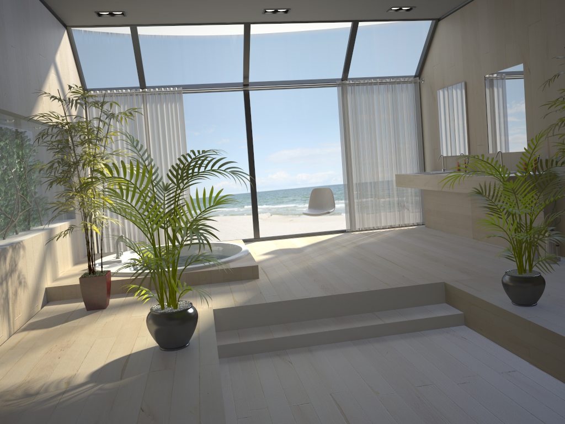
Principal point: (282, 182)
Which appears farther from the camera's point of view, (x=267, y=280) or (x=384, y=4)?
(x=384, y=4)

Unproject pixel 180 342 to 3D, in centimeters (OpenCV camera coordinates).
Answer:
(-58, 92, 280)

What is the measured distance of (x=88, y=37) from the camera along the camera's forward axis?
1505 centimetres

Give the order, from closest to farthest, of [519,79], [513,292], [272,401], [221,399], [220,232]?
[221,399]
[272,401]
[513,292]
[519,79]
[220,232]

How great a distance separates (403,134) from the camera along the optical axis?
6845mm

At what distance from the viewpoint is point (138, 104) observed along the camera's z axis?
6233mm

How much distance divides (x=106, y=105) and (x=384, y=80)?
3731 millimetres

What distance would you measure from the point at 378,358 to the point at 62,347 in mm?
1981

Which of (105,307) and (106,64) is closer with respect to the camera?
(105,307)

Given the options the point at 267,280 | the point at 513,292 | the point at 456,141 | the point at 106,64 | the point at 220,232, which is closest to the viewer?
the point at 513,292

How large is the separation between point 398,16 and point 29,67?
422 cm

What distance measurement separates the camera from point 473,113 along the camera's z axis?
5.71m

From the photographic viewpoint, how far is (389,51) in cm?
1663

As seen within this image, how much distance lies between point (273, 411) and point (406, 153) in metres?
4.95

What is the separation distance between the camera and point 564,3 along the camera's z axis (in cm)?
421

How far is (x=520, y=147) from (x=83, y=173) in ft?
16.0

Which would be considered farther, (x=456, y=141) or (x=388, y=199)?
(x=388, y=199)

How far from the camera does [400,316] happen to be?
366 cm

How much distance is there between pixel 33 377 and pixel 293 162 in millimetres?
14633

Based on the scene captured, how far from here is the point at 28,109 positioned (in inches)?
160

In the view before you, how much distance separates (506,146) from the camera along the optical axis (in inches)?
203

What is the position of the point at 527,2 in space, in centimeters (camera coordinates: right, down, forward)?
(234, -172, 466)

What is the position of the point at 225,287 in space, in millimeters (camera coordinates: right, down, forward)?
(-493, 904, 4220)
